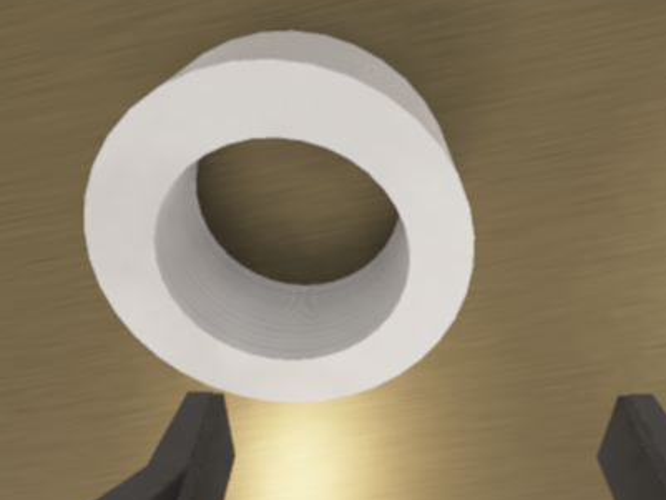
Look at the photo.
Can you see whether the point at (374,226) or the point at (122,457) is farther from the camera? the point at (122,457)
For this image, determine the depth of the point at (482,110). 19.3 centimeters
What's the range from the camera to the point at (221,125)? 15.2 centimeters
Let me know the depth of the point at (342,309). 20.8 centimeters
